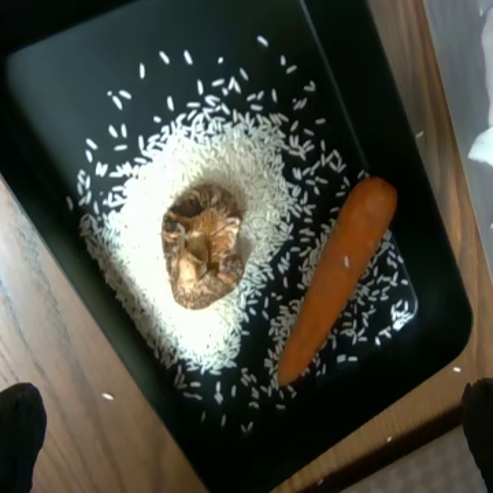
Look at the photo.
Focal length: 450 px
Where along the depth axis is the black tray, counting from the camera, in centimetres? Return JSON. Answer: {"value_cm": 24.5}
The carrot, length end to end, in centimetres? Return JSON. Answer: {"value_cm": 13.4}
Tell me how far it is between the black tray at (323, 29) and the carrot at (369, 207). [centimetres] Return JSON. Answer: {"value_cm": 10.2}
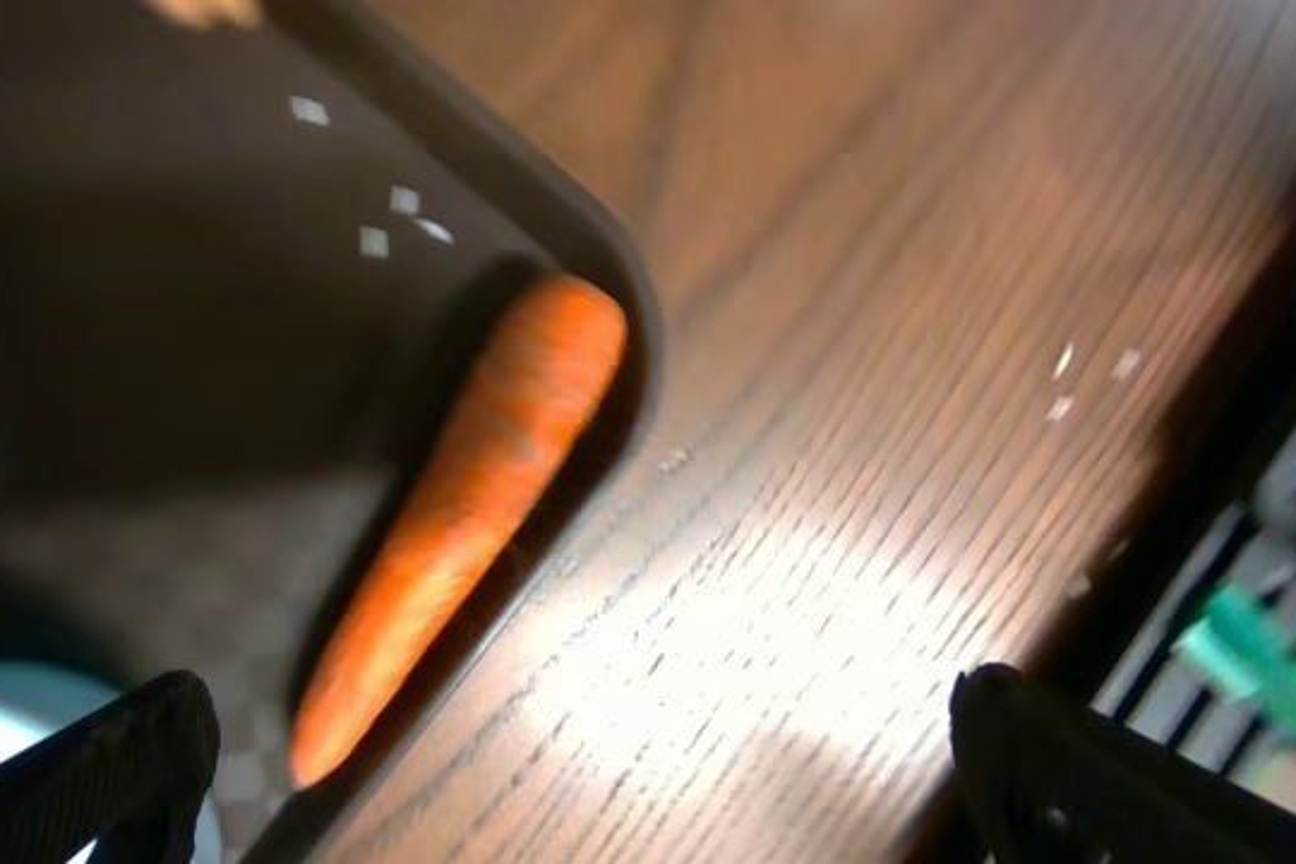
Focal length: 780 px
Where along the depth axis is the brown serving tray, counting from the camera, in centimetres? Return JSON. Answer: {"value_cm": 18.8}
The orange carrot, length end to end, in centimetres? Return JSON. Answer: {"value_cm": 13.7}
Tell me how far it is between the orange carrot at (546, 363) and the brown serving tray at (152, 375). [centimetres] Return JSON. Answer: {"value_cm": 9.7}
